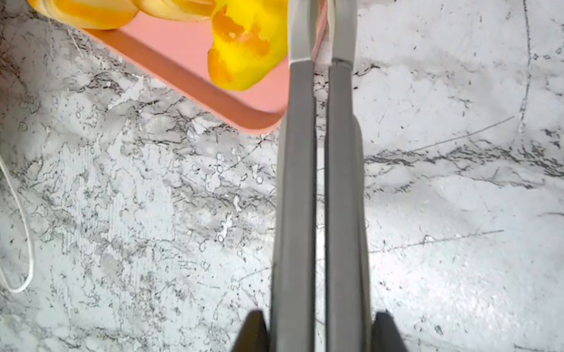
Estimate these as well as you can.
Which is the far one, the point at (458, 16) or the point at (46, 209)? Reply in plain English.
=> Of the pair the point at (458, 16) and the point at (46, 209), the one farther out is the point at (46, 209).
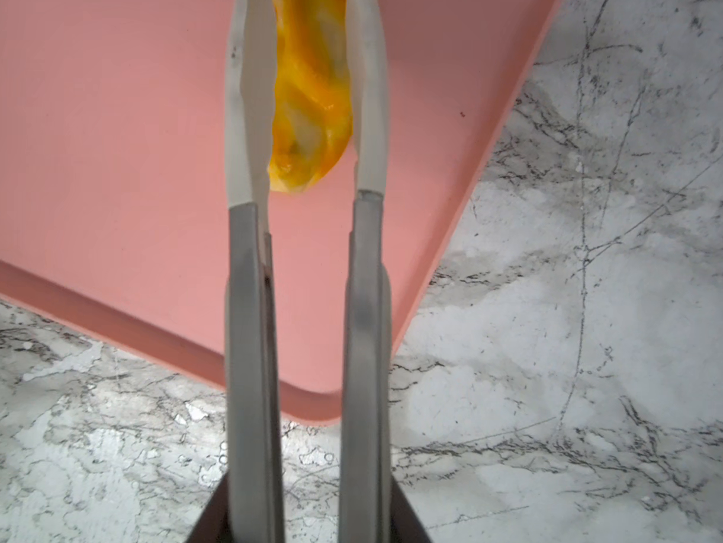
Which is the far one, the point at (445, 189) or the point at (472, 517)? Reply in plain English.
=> Of the pair the point at (445, 189) and the point at (472, 517), the one farther out is the point at (472, 517).
